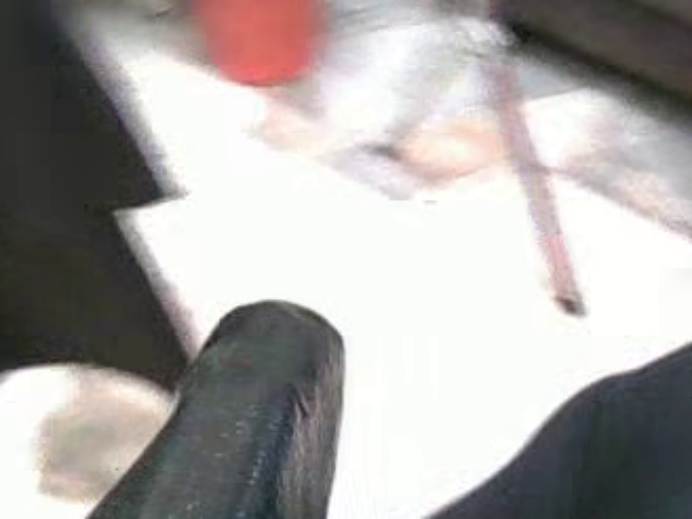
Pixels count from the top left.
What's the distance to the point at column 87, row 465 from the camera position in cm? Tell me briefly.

About 100.6 centimeters.

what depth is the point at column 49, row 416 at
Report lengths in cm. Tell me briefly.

Roughly 105.4 centimeters from the viewpoint.

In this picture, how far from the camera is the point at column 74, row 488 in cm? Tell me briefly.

99.1 centimeters or so.

